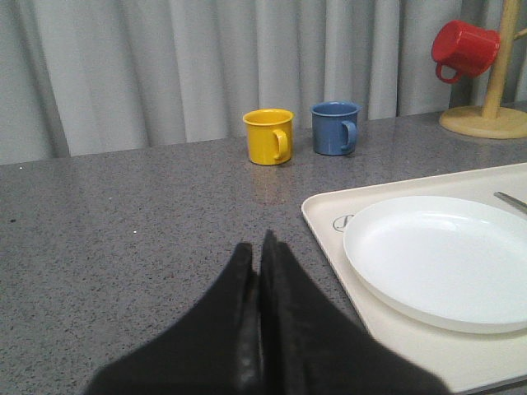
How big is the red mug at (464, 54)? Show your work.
Actual span ≈ 9.3 cm
Edge pixels: (432, 45), (491, 63)
Span in pixels = √((491 - 432)² + (63 - 45)²) = 62 px
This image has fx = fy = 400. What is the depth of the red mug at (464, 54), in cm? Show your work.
Depth = focal length × actual span / span in pixels = 400 × 9.3 / 62 = 60.0 cm
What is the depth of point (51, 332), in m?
0.33
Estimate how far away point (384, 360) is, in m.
0.06
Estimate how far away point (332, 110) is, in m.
0.66
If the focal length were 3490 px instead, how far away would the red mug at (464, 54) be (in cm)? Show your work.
Depth = focal length × actual span / span in pixels = 3490 × 9.3 / 62 = 523.5 cm
